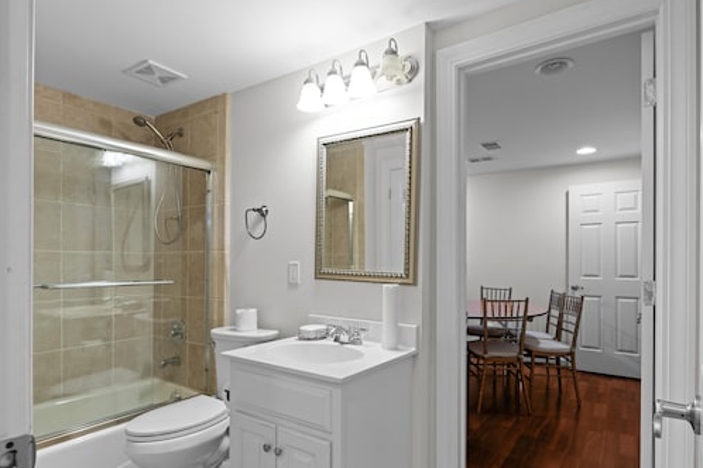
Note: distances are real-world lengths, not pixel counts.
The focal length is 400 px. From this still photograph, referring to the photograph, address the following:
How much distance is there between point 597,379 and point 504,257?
5.77 feet

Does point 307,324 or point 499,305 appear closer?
point 307,324

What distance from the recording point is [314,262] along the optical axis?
2.23 meters

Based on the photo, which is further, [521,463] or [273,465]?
[521,463]

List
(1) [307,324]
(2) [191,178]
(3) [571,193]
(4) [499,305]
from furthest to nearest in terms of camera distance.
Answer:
(3) [571,193]
(4) [499,305]
(2) [191,178]
(1) [307,324]

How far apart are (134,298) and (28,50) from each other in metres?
2.26

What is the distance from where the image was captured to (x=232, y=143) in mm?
2699

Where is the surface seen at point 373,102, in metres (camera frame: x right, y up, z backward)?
(0.11, 0.66, -2.06)

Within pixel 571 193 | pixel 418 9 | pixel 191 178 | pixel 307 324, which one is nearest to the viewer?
pixel 418 9

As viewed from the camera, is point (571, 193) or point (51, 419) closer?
point (51, 419)

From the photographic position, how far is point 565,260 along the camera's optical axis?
4757 millimetres

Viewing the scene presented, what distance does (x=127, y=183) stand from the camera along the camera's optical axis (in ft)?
8.26

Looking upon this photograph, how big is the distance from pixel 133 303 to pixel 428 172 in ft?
6.55

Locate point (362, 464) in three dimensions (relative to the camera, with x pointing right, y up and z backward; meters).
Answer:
(0.04, -0.88, -1.48)

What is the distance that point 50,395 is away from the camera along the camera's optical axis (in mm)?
2278

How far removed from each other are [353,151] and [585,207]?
11.9 feet

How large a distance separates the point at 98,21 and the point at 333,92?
113 cm

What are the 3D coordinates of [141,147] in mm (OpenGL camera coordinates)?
(-1250, 512, -2445)

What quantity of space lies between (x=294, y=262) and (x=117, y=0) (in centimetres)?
144

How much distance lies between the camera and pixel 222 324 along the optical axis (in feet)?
8.65

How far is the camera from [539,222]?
4.99 metres

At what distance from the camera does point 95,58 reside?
2.27 meters

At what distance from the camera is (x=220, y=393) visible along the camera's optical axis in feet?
7.63
